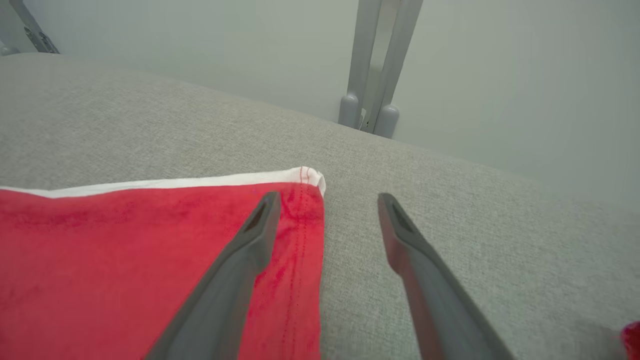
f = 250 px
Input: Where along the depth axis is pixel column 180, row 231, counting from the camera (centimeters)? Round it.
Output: 15 cm
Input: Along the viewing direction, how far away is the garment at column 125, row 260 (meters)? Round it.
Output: 0.14 m
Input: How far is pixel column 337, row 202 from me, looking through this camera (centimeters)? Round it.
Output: 19 cm
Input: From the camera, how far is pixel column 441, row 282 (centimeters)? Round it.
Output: 7 cm
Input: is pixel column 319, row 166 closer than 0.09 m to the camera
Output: Nope
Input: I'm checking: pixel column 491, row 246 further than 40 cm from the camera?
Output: Nope
